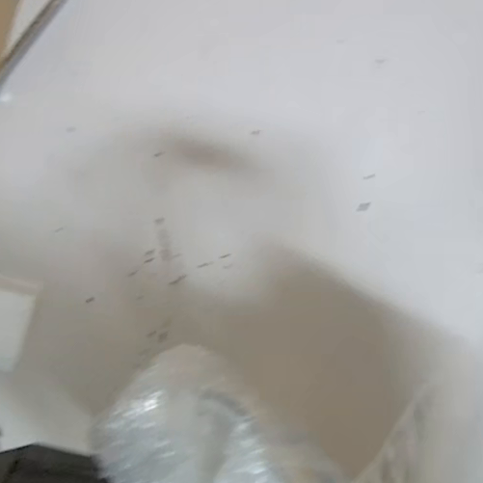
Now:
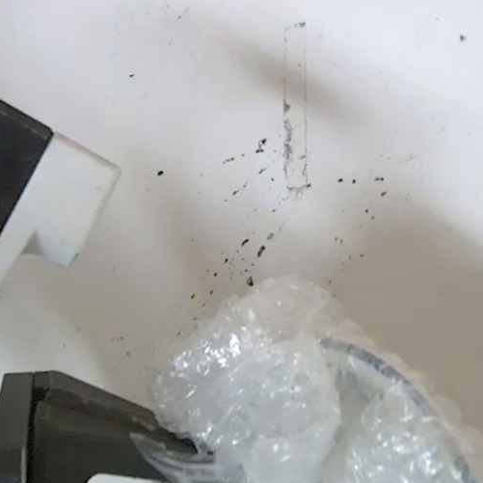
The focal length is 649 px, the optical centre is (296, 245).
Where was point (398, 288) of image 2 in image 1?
[253, 331]
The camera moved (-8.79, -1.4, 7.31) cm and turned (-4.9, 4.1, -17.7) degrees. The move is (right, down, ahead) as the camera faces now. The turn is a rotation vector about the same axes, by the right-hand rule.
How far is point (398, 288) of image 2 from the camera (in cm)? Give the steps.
Same point in image 1: (253, 331)
Lens distortion: small, but non-square pixels can throw off triangulation
Estimated depth ≈ 24.1 cm
